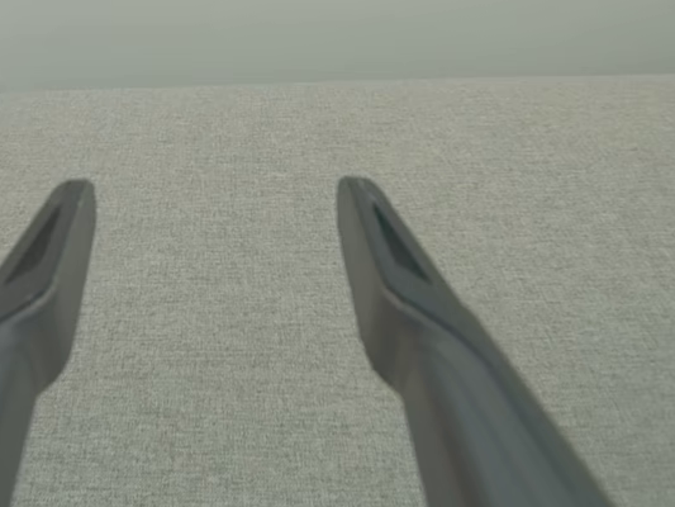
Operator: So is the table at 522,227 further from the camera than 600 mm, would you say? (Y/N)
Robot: N.
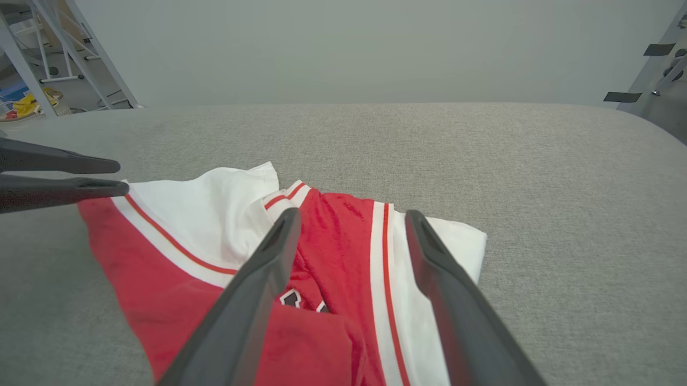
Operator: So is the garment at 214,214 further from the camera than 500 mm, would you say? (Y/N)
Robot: N.
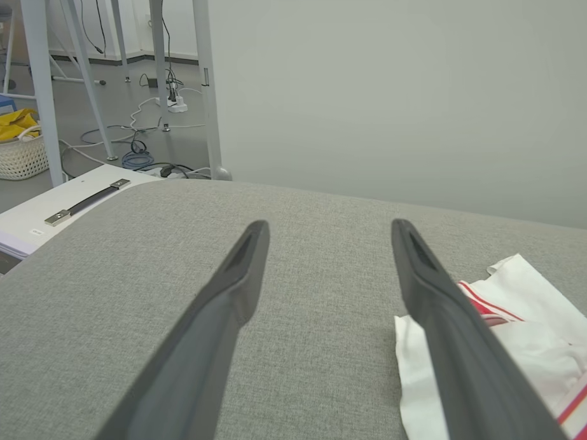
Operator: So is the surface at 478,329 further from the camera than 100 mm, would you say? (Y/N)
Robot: N.
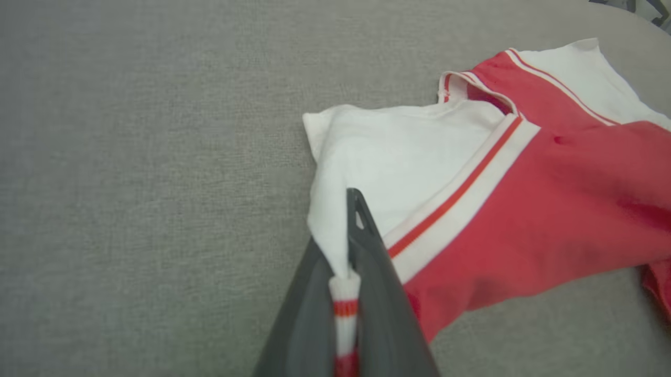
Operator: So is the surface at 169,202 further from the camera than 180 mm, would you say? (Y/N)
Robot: N.
